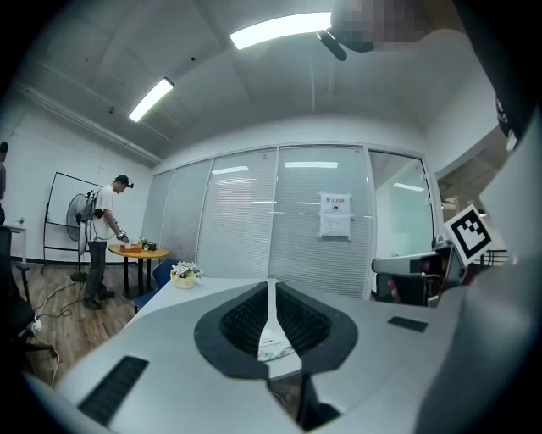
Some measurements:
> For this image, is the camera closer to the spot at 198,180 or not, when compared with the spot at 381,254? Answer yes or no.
no
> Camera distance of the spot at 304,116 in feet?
approx. 5.3 feet
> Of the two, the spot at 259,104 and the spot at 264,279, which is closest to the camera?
the spot at 264,279
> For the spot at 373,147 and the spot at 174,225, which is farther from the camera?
the spot at 174,225
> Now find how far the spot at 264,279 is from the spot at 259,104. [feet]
approx. 9.5 feet
